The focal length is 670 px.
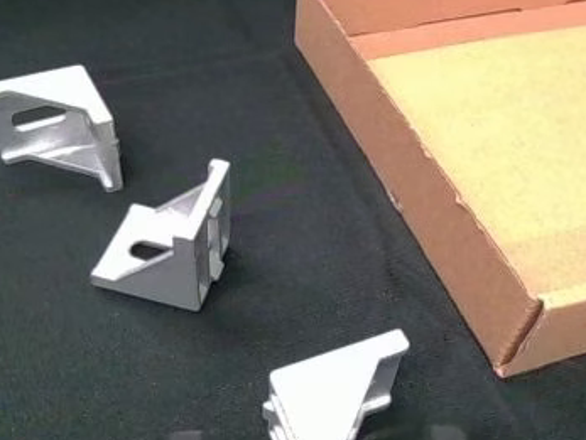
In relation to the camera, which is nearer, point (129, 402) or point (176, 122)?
point (129, 402)

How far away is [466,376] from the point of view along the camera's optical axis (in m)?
0.217

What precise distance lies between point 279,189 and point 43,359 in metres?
0.109

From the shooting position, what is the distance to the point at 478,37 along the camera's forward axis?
347 millimetres

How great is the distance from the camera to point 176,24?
0.337 m

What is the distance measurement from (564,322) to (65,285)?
16.2cm

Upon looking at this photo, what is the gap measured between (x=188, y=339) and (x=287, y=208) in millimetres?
69

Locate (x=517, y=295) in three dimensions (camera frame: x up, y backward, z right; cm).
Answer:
(-2.2, -19.6, 6.5)

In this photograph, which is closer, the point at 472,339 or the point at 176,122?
the point at 472,339

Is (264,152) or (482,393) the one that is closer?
(482,393)

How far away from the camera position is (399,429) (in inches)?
8.01

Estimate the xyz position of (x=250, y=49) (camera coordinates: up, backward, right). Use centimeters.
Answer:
(8.4, -32.7, -2.1)

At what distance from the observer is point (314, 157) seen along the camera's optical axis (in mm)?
280

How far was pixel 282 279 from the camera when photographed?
0.778 feet

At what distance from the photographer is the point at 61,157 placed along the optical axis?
26.2 cm

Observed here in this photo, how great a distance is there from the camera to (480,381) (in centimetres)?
21.6

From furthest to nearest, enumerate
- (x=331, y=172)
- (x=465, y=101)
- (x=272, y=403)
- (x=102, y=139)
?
(x=465, y=101) → (x=331, y=172) → (x=102, y=139) → (x=272, y=403)

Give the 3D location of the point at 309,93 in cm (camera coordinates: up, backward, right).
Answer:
(5.8, -30.7, 0.8)

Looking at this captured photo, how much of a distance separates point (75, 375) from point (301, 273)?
0.084 meters

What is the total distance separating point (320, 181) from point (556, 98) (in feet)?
0.427

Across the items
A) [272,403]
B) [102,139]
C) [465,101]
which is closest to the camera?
[272,403]

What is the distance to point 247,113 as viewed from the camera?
0.295 m

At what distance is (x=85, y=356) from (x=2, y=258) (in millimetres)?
53
